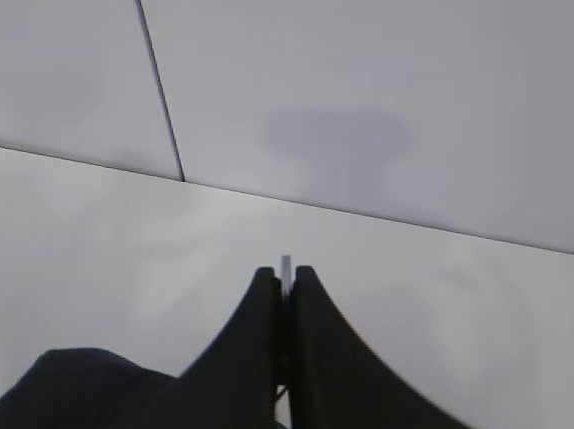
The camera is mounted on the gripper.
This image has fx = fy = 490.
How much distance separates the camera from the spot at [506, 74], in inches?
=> 10.7
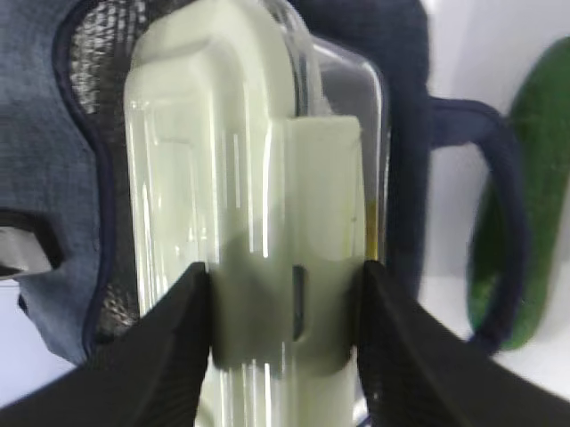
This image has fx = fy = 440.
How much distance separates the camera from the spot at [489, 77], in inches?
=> 11.6
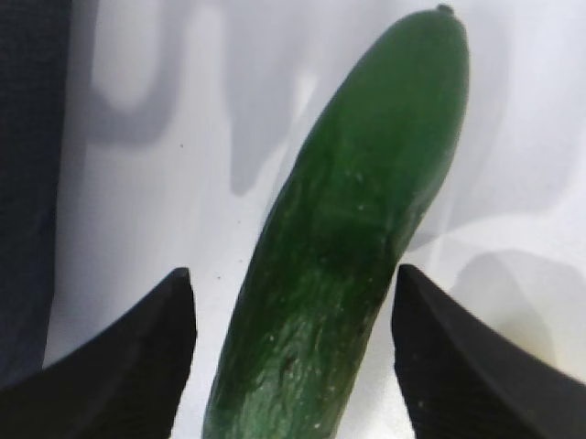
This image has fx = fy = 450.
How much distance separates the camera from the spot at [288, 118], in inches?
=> 5.6
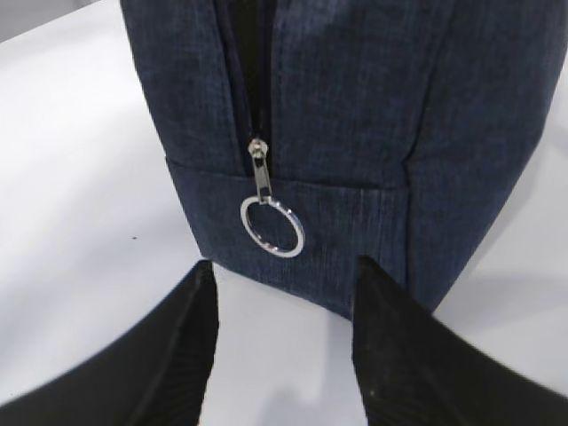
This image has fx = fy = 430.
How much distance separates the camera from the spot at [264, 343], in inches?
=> 9.3
